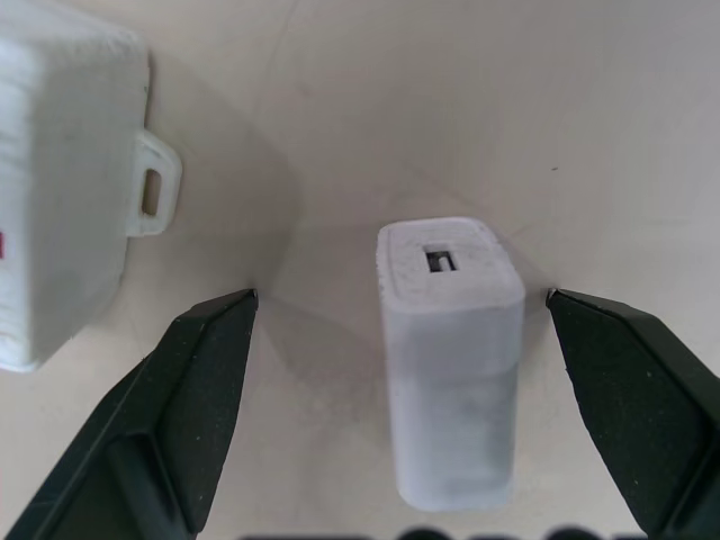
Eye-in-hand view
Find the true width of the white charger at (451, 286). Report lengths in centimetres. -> 2.3 cm.
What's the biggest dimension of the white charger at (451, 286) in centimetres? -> 5.9 cm.
